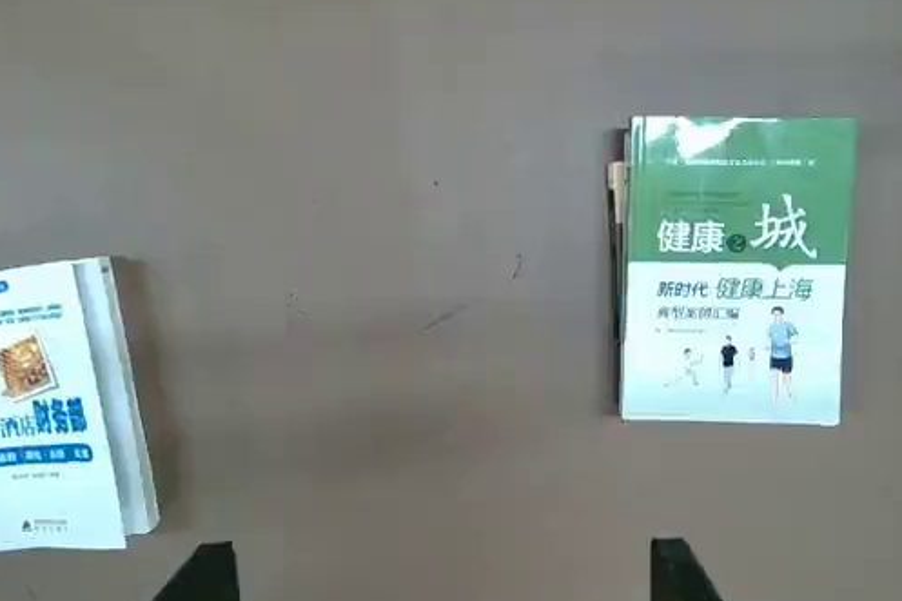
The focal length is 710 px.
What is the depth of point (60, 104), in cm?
58.8
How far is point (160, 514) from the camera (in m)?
0.620
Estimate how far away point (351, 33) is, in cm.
57.8
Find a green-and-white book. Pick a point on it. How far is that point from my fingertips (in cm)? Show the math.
Where the fingertips would meet: at (450, 543), depth ≈ 15.6 cm
Green-and-white book: at (737, 267), depth ≈ 55.0 cm
Ahead = object depth - fingertip depth = 55.0 - 15.6 = 39.4 cm
Right of the fingertips ≈ 20.4 cm
Down from the fingertips ≈ -7.8 cm
Total distance = √(ahead² + right² + down²) = √(39.4² + 20.4² + (-7.8)²) = 45.0 cm
